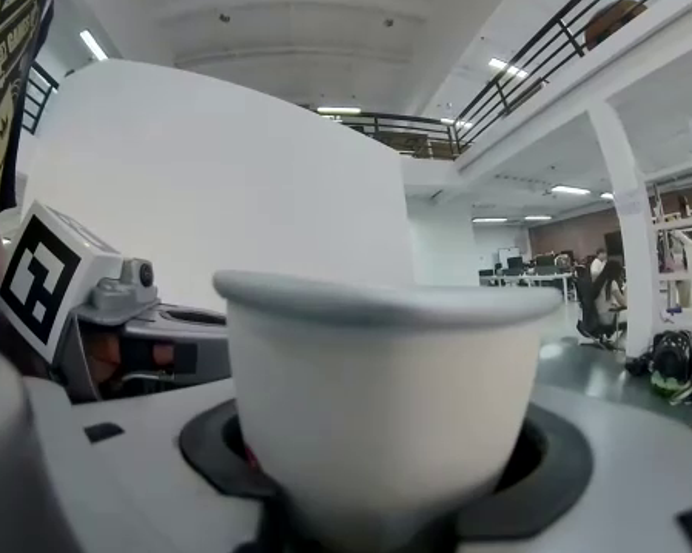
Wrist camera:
Depth reading at point (193, 356)?

The camera sees point (193, 356) at a depth of 0.12 m.

Work out how far point (440, 180) is from the camera's viewpoint.

Relative to the camera, point (440, 180) sits at a depth of 3.34 m.

Need the farther of point (268, 165) and point (452, 127) from the camera.

Of the pair point (268, 165) and point (452, 127), the one farther out is point (452, 127).

Which is the more faraway one, point (393, 65) or point (567, 160)?

From the camera's viewpoint, the farther of point (393, 65) and point (567, 160) is point (393, 65).

what is distance of point (569, 373) to the camera

Measured from the camera, point (569, 373) is 1.43 m away.

Please give distance of point (569, 373) from point (567, 160).

As the crow flies, point (569, 373) to point (567, 160) is 3.38 m.

